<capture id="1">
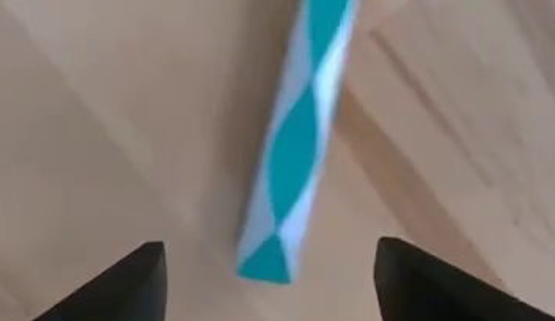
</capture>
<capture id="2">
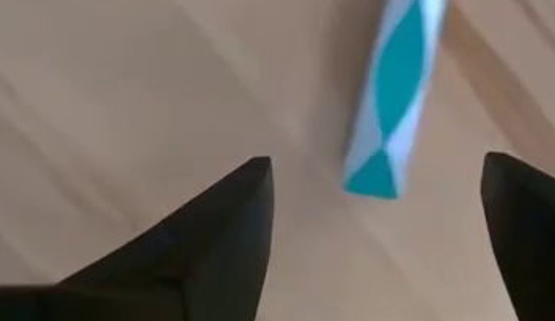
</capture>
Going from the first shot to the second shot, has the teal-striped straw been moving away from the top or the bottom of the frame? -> the bottom
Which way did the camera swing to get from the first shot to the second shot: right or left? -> left
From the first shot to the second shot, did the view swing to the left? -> yes
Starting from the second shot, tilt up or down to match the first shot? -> up
